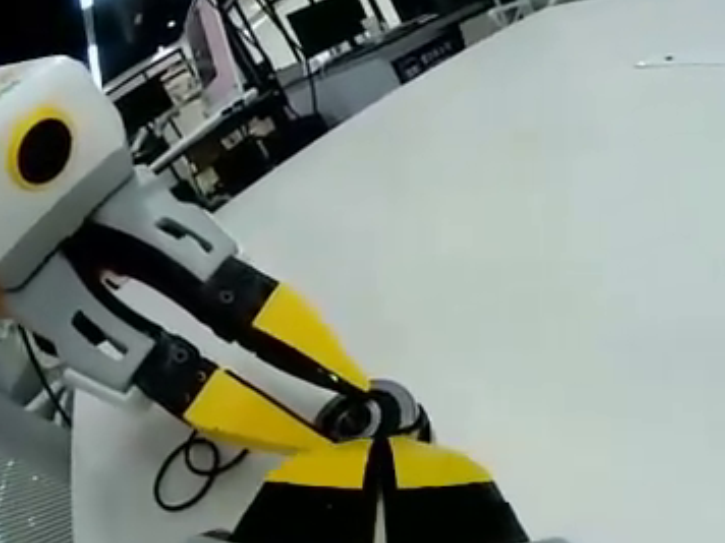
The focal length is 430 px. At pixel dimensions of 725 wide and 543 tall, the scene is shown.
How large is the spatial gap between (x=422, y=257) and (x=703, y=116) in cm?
21.4

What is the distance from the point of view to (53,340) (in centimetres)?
12.1

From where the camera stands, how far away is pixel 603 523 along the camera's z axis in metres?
0.09

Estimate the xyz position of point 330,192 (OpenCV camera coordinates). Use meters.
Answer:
(-0.031, -0.077, 0.415)

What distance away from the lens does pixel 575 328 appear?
0.15m

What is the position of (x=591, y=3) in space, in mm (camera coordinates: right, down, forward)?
(496, -567, 697)

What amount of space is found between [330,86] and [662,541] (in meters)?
2.48

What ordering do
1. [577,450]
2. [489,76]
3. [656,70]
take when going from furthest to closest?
1. [489,76]
2. [656,70]
3. [577,450]

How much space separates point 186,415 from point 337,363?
0.05m

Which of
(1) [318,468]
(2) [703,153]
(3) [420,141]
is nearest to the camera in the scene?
(1) [318,468]

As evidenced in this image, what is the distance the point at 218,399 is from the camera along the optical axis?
5.01 inches

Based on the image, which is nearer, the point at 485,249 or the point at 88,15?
the point at 485,249

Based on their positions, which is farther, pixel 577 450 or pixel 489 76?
pixel 489 76

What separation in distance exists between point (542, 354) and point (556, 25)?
2.369ft

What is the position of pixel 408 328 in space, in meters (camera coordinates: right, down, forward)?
(0.021, 0.027, 0.199)

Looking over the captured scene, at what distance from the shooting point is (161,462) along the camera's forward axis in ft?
0.65

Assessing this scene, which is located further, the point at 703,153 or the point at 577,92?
the point at 577,92

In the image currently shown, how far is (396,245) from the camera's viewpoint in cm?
26.8

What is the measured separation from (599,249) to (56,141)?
0.22 m

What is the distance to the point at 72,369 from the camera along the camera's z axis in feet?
0.39

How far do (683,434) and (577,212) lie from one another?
0.445 feet

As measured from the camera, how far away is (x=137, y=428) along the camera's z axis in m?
0.23

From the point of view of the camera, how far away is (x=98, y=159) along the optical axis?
0.441 ft
